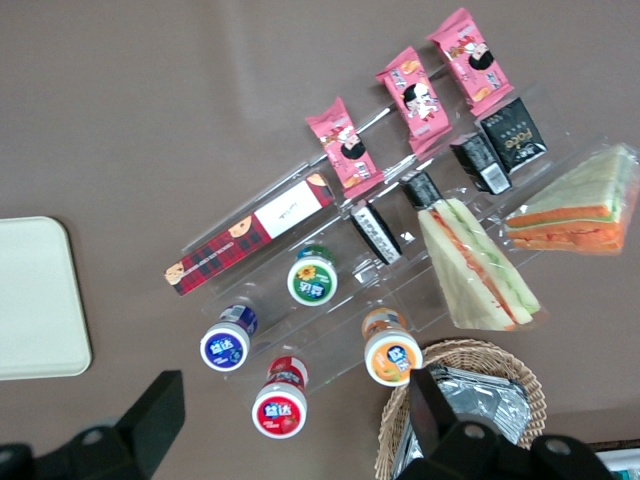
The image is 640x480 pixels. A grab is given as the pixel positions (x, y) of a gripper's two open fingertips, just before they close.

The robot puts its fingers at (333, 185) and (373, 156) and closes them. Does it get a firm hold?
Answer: No

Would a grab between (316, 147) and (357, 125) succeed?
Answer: Yes

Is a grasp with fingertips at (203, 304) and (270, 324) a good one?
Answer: No

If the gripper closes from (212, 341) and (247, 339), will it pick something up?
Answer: No

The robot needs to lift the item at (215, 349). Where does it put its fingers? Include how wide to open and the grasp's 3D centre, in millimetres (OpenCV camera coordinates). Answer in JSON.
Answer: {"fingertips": [[202, 324], [256, 355]], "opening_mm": 77, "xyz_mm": [-116, 122, 472]}

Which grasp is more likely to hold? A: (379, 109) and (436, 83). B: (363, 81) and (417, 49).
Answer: A

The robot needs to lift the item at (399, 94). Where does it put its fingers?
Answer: [[385, 119], [438, 86]]

